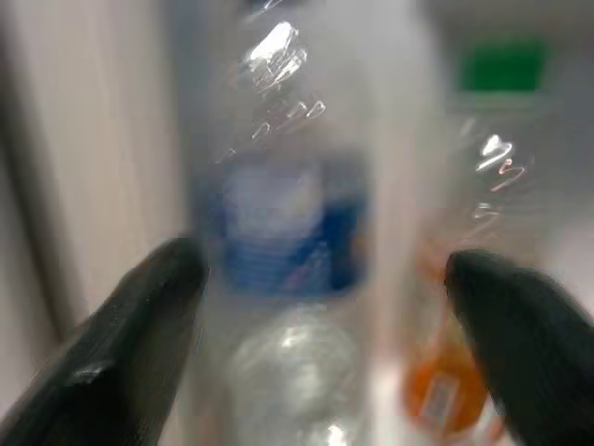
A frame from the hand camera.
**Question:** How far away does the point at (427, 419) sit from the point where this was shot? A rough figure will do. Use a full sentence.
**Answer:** The point at (427, 419) is at a depth of 17 centimeters.

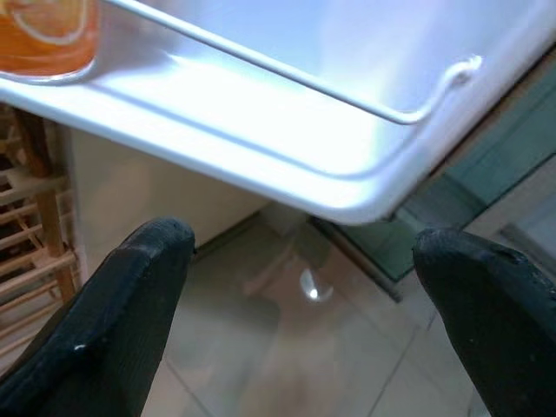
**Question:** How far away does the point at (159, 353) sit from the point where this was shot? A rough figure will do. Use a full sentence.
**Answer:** The point at (159, 353) is at a depth of 8 centimeters.

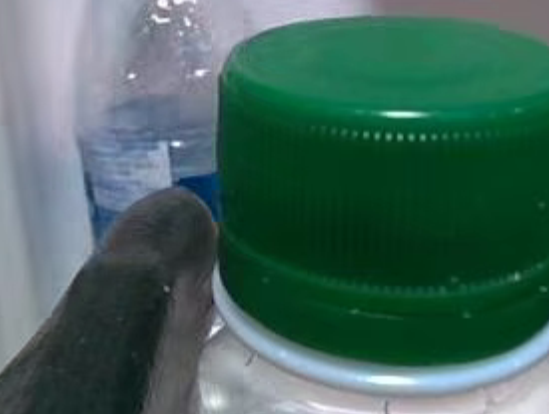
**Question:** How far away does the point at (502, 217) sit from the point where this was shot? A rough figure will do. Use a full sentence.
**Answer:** The point at (502, 217) is at a depth of 6 centimeters.

